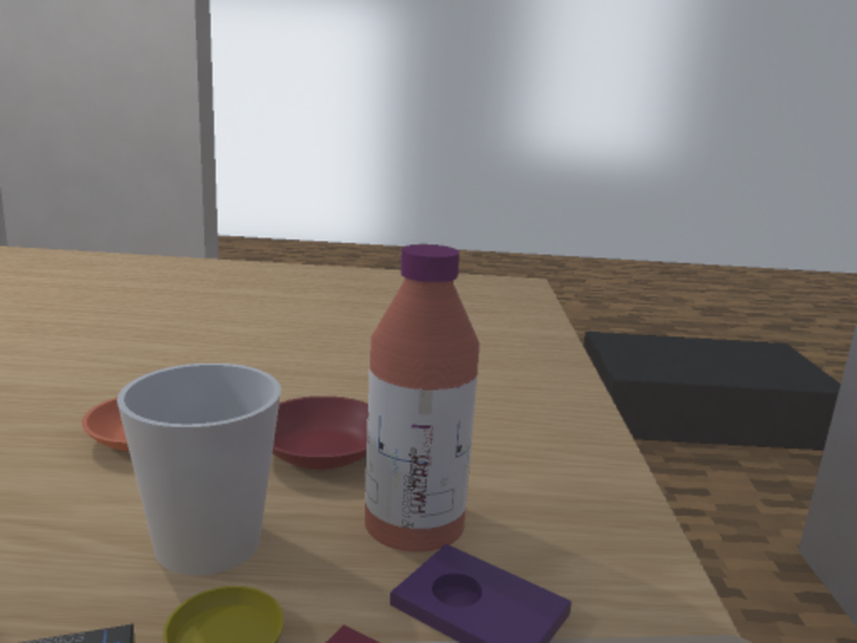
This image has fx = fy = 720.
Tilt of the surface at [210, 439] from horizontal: 82 deg
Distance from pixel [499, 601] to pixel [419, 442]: 8.6 cm
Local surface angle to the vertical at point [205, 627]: 90 deg
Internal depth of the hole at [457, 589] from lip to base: 0.7 cm
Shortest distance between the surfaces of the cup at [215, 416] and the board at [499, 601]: 8.0 cm
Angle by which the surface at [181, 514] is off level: 82 deg
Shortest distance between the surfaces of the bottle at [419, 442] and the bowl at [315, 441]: 2.4 cm
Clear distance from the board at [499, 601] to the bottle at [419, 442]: 0.7 cm
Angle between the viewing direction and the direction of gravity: 72 deg
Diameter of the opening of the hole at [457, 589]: 2.5 cm
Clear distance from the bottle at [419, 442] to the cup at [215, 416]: 4.7 cm
